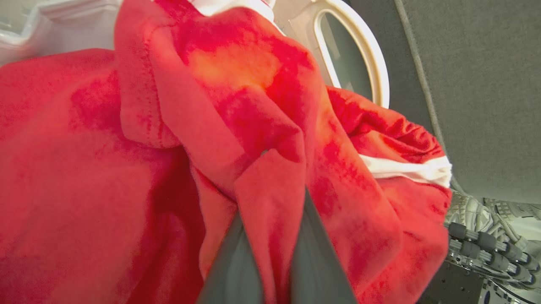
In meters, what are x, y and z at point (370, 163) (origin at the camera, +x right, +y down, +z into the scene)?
(0.060, 0.011, 0.123)

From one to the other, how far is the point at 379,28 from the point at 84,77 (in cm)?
33.4

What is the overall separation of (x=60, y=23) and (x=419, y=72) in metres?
0.348

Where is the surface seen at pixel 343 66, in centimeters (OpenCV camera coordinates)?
(12.5, -13.4, 35.3)

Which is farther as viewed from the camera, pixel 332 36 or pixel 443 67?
pixel 332 36

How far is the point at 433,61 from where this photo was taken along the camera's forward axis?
244 mm

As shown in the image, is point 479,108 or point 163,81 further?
point 479,108

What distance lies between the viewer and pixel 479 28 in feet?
0.645

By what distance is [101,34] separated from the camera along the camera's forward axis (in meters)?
0.126

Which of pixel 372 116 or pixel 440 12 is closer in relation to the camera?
pixel 372 116

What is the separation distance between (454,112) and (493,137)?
0.163 ft

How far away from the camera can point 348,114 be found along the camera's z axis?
0.467 ft

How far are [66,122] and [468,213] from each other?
67.8 centimetres

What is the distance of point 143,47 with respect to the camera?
90mm

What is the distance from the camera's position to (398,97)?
0.312 m

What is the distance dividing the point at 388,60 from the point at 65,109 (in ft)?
1.159

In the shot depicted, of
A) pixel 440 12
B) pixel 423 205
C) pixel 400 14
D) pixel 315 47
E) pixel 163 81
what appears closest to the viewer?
pixel 163 81

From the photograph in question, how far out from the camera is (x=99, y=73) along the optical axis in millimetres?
108

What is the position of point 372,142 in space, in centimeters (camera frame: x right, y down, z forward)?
(6.4, -0.1, 13.0)

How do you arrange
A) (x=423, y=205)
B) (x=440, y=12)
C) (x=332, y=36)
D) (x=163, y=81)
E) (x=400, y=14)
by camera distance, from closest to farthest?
(x=163, y=81) < (x=423, y=205) < (x=440, y=12) < (x=400, y=14) < (x=332, y=36)

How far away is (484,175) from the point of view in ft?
0.840

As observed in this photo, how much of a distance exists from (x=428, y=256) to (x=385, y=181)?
0.045 meters

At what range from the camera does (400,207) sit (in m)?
0.115
